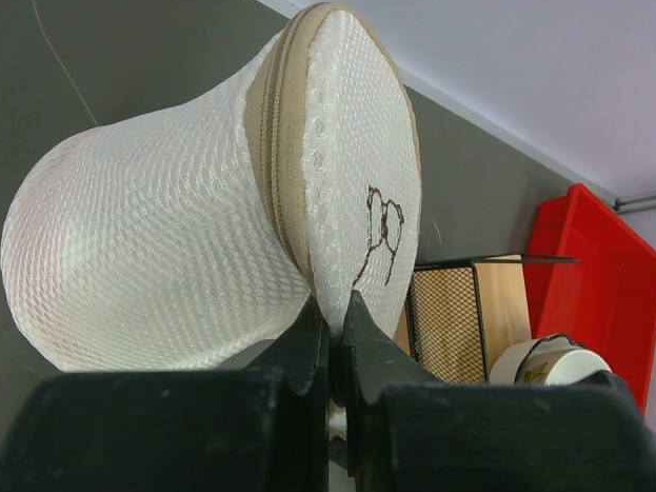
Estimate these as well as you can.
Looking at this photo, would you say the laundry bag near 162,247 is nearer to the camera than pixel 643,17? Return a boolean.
true

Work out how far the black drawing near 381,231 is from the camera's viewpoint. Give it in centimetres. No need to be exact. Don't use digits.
sixteen centimetres

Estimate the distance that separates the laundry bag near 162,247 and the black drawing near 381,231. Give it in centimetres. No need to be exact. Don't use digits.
eight centimetres

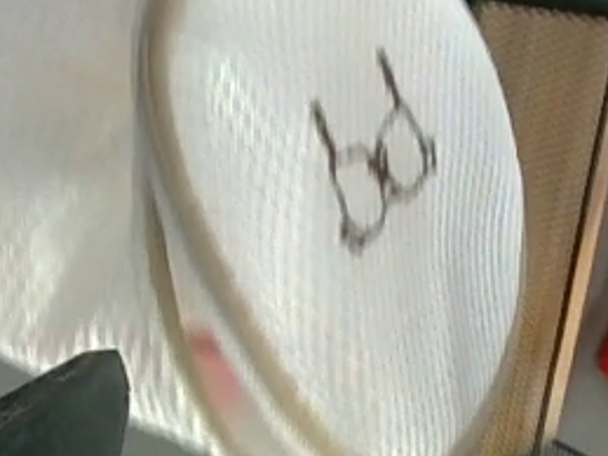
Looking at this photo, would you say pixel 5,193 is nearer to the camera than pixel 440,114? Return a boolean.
true

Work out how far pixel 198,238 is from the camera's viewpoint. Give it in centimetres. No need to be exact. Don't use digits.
nineteen centimetres

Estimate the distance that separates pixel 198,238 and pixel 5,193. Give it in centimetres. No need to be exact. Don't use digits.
six centimetres

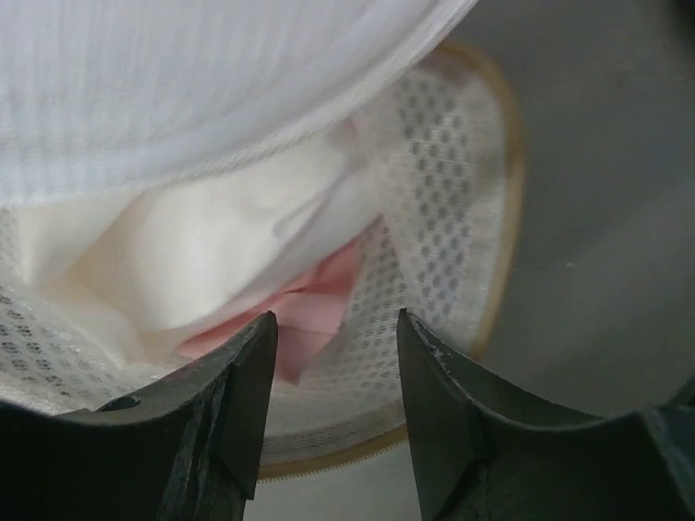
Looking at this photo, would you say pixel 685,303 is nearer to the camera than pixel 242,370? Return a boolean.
false

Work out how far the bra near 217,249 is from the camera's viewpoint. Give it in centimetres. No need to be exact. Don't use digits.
nineteen centimetres

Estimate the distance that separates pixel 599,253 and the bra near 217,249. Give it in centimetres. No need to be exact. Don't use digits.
eighteen centimetres

